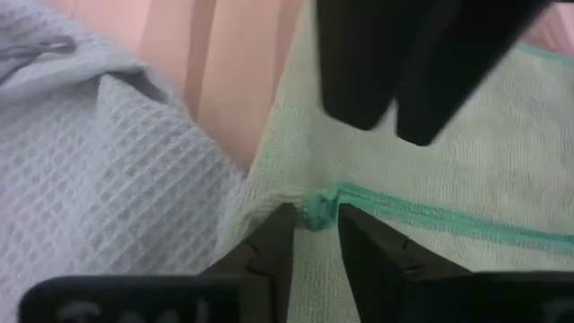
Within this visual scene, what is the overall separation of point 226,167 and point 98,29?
0.13m

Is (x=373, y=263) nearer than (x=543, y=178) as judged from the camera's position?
Yes

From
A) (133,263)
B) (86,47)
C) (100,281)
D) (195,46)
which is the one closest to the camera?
(100,281)

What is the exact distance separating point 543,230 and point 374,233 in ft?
0.51

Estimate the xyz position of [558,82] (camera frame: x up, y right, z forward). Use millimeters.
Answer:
(56, 190, 202)

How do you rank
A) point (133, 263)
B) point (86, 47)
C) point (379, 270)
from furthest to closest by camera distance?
point (86, 47) > point (133, 263) > point (379, 270)

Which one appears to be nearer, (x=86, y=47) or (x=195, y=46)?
(x=86, y=47)

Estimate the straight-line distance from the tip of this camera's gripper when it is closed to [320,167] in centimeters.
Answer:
5.8

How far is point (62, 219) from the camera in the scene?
5.58 inches

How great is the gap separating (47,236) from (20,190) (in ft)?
0.10

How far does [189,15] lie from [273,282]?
193 millimetres

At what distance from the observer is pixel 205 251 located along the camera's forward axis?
14.5 centimetres

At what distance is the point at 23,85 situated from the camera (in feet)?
0.48

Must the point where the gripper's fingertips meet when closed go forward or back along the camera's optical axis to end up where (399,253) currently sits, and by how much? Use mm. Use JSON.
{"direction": "back", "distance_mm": 43}

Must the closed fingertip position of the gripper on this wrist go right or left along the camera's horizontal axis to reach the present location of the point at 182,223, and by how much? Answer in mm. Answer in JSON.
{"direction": "left", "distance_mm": 63}

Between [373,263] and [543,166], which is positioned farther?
[543,166]

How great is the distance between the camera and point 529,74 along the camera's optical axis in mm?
200

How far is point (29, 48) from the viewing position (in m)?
0.15

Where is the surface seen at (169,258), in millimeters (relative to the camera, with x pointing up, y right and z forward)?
(-46, -57, 138)

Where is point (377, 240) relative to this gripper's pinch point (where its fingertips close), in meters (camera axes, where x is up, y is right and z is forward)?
(-0.001, 0.012, -0.036)

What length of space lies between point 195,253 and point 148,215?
2.9cm

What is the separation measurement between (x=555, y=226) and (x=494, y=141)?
59mm

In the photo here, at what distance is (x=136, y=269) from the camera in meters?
0.13

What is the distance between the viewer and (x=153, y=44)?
0.18 m

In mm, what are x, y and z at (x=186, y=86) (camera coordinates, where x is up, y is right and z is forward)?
(47, -62, 177)

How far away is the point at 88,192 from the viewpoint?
138mm

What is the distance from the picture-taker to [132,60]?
6.16 inches
